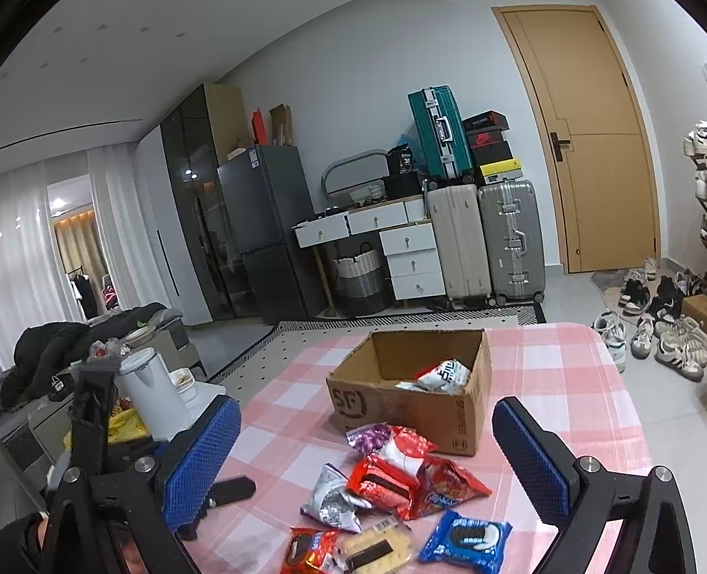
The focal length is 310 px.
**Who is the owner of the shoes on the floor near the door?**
The photo does not reveal this.

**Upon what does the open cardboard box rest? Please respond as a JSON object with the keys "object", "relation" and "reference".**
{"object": "open cardboard box", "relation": "on", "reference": "table with a pink and white checked cloth"}

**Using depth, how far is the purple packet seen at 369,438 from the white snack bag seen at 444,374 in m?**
Approx. 0.138 m

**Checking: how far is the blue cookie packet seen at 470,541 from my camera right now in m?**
Approx. 0.186 m

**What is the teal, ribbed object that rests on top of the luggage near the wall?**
It is a teal hard-shell suitcase.

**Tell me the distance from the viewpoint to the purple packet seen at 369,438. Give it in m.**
Approx. 0.333 m

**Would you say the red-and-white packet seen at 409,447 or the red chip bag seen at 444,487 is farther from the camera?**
The red-and-white packet

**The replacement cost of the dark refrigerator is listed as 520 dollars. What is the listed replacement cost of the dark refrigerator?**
520 dollars

